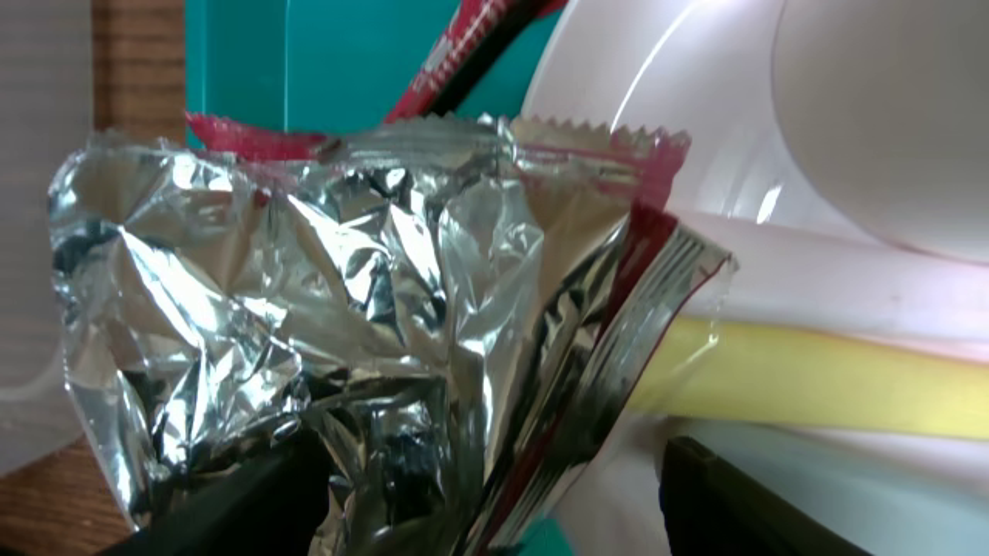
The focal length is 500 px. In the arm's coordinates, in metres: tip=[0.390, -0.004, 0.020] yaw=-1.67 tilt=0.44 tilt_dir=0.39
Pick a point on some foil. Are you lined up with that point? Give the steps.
Foil: at (356, 294)
Going straight down, the gripper lands at: (506, 428)
Offset right in the picture ≈ -0.015 m
Offset up in the picture ≈ 0.033 m
Picture right, in the arm's axes = (cos(yaw), sin(yaw)) = (cos(-1.67), sin(-1.67)) = (-0.099, -0.995)
Picture up, in the arm's axes = (-sin(yaw), cos(yaw)) = (0.995, -0.099)
Move = offset right × picture right + offset up × picture up = -0.015 × (-0.099, -0.995) + 0.033 × (0.995, -0.099) = (0.034, 0.012) m
Goal = tip + move = (0.390, -0.004) + (0.034, 0.012) = (0.424, 0.008) m
Distance to move = √(0.034² + 0.012²) = 0.036 m
Lined up (within 0.02 m)? 0.036 ≥ 0.02, so no
